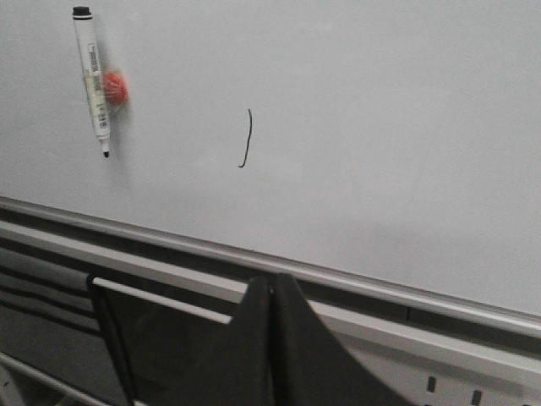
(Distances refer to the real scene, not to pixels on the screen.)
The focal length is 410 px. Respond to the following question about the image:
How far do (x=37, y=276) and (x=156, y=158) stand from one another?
0.362m

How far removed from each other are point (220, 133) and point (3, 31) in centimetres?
26.5

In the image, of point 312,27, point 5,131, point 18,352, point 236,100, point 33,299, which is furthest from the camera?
point 18,352

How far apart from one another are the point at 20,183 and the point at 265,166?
1.207 feet

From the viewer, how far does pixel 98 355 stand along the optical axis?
67.1cm

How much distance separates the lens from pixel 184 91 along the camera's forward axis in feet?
1.195

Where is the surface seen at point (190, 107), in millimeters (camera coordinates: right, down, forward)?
(-74, -77, 369)

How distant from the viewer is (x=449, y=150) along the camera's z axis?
29.2cm

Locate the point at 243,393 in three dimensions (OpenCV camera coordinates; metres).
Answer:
(-0.005, 0.030, 0.063)

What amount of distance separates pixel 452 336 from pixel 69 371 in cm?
68.2

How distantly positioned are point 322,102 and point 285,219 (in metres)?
0.117

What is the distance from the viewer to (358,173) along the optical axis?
0.329 metres

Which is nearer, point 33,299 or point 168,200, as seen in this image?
point 168,200

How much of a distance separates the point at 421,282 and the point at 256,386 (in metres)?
0.314

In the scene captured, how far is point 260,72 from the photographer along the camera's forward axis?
1.067 feet

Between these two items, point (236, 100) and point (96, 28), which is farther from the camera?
point (96, 28)

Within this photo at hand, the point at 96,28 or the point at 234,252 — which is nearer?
the point at 96,28

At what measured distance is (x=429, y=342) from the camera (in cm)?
36.8

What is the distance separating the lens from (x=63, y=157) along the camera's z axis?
0.478 metres

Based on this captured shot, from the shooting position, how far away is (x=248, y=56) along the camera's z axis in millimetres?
323

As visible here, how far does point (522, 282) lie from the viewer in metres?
0.312

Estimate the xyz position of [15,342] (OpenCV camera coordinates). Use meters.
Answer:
(-0.496, 0.284, 0.801)

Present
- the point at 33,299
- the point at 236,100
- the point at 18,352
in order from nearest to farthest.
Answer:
the point at 236,100
the point at 33,299
the point at 18,352
